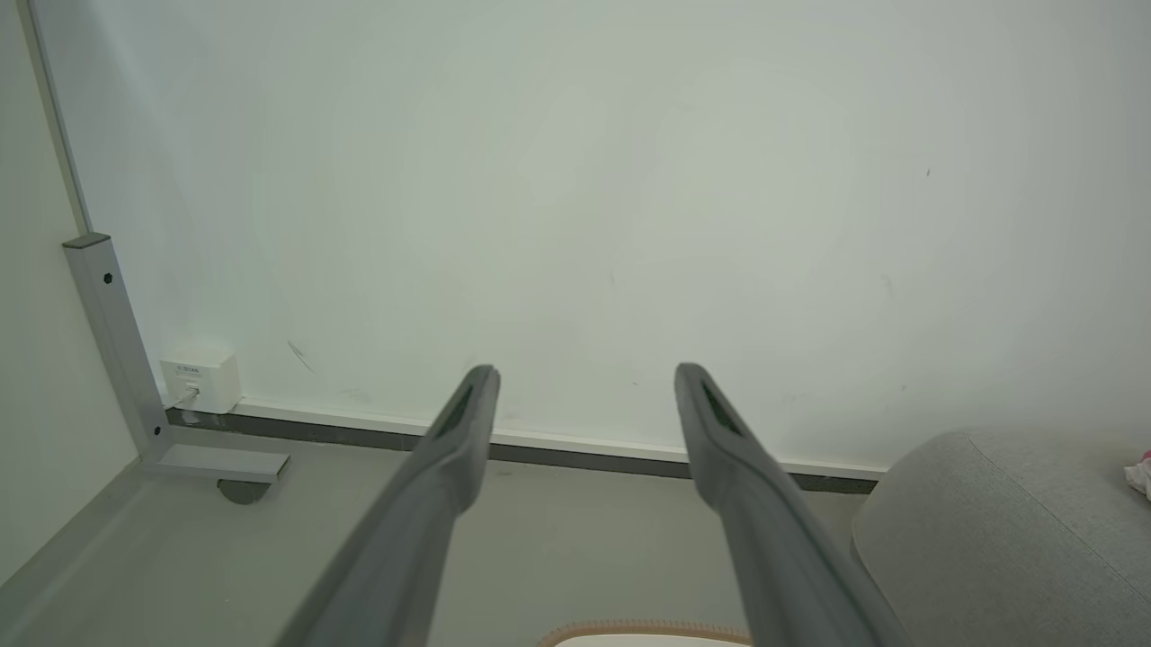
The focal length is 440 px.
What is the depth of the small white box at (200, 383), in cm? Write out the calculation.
True span ≈ 9.8 cm
Opposite edges: (200, 349), (200, 411)
Span in pixels = 411 − 349 = 62 px
Distance = focal length × true span ÷ span in pixels = 440 × 9.8 ÷ 62 = 69.5 cm
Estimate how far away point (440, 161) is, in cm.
56.5
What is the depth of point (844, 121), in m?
0.557
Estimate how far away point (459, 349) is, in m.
0.694
